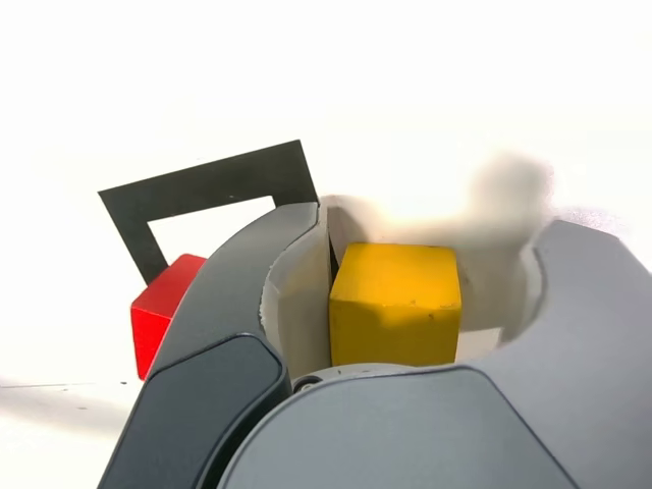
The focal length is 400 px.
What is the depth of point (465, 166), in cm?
13.5
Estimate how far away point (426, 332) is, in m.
0.122
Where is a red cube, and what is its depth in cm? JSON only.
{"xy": [163, 312], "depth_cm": 14.5}
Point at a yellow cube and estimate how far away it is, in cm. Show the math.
Location: (394, 302)
Endpoints: (329, 304), (460, 304)
Span in the image = 460 - 329 = 131 px
Actual span ≈ 4.0 cm
Depth = focal length · actual span / span in the image = 400 · 4.0 / 131 = 12.2 cm
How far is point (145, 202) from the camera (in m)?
0.171
